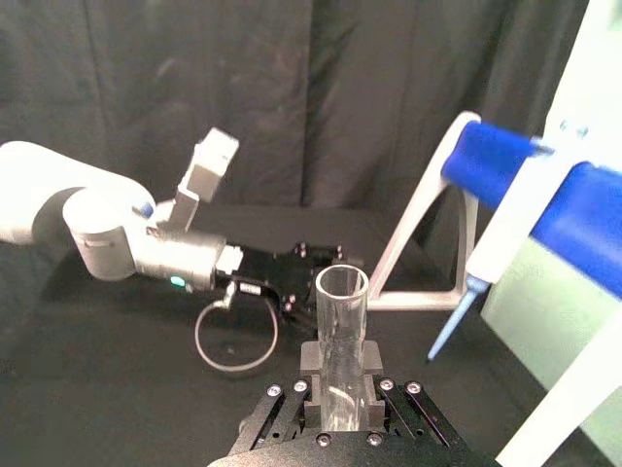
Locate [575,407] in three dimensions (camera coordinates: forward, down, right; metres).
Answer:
(0.242, 0.110, 0.170)

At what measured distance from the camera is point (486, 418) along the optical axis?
0.401 meters

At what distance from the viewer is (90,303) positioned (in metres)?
0.482

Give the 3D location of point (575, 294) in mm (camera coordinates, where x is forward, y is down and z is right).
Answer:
(732, 116, 512)

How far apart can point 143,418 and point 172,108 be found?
545mm

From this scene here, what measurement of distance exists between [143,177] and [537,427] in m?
0.739

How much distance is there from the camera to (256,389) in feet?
1.294

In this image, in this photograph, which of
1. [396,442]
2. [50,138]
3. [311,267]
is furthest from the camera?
[50,138]

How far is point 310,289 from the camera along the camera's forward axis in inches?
14.89

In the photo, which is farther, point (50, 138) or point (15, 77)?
point (50, 138)

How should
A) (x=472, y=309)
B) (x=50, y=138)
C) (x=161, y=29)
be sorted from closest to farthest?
1. (x=472, y=309)
2. (x=161, y=29)
3. (x=50, y=138)

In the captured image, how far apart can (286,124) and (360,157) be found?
172 millimetres

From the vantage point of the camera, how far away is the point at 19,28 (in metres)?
0.622

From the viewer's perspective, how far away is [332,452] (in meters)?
0.118

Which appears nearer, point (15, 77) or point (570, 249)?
point (570, 249)

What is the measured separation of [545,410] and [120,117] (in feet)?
2.469

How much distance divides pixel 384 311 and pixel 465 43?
53.8cm

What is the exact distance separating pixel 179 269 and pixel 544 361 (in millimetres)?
804

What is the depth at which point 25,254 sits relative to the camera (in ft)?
2.559

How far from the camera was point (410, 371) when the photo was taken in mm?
453

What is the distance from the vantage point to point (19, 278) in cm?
80.3

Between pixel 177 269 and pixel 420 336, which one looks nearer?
pixel 177 269

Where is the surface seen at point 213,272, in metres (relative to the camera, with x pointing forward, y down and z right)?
(0.379, 0.038, -0.096)
